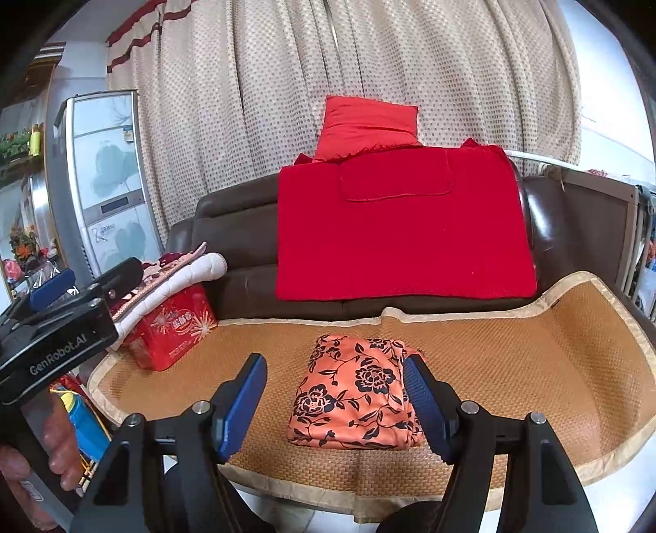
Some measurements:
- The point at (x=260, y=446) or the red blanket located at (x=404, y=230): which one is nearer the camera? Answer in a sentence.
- Weighing the point at (x=260, y=446) against the red blanket located at (x=404, y=230) for camera distance, the nearer is the point at (x=260, y=446).
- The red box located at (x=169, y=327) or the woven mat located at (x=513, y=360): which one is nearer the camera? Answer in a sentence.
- Weighing the red box located at (x=169, y=327) against the woven mat located at (x=513, y=360) for camera distance, the nearer is the woven mat.
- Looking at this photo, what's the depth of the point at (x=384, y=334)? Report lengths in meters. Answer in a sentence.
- The estimated depth of the point at (x=384, y=334) from the camera is 0.633 m.
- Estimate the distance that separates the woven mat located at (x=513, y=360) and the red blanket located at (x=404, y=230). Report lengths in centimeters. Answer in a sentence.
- Between the woven mat located at (x=513, y=360) and the red blanket located at (x=404, y=230), the distance is 49.8 cm.
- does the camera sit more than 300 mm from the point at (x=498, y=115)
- Yep
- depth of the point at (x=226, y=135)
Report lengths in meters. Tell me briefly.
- The point at (x=226, y=135) sits 1.037 m from the camera.
